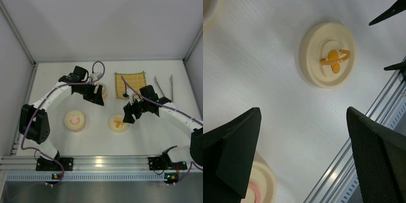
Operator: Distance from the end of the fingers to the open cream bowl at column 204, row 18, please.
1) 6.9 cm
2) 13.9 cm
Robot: 2
